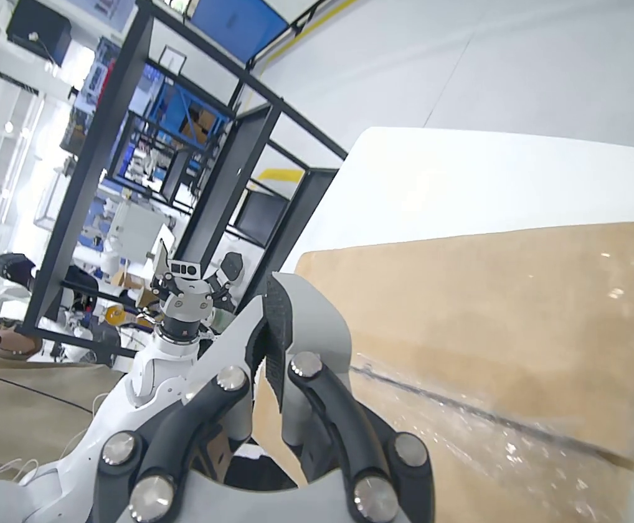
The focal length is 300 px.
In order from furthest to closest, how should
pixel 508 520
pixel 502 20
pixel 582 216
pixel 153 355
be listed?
pixel 502 20 → pixel 153 355 → pixel 582 216 → pixel 508 520

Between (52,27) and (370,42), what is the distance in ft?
9.412

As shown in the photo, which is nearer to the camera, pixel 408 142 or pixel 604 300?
pixel 604 300

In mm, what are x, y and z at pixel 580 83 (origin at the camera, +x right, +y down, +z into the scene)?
(756, -511, 904)

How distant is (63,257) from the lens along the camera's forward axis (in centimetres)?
68.8

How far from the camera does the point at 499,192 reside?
0.408 meters

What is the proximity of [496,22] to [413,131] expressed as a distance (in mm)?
1105

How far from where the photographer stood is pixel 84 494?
0.394m

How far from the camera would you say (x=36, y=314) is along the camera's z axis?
0.586 m

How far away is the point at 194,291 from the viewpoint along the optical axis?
426 millimetres

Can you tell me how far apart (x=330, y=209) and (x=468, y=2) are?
4.668 feet

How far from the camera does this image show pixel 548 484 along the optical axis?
155mm

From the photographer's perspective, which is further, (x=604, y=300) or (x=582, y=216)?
(x=582, y=216)

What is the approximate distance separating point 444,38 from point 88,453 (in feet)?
6.150

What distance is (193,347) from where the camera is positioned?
17.79 inches

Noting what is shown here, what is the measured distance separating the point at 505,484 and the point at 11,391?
996mm

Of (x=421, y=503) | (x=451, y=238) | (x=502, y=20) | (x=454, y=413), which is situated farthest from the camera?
(x=502, y=20)

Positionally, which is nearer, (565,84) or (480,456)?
(480,456)

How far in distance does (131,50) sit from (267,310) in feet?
2.371

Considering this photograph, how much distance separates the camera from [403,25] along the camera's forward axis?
5.390ft

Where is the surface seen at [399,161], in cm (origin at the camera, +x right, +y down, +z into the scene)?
(13.9, -17.1, 54.7)

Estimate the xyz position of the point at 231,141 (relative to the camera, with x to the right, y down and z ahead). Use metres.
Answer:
(-0.284, -0.390, 0.970)

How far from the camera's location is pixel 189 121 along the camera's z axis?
9.916ft
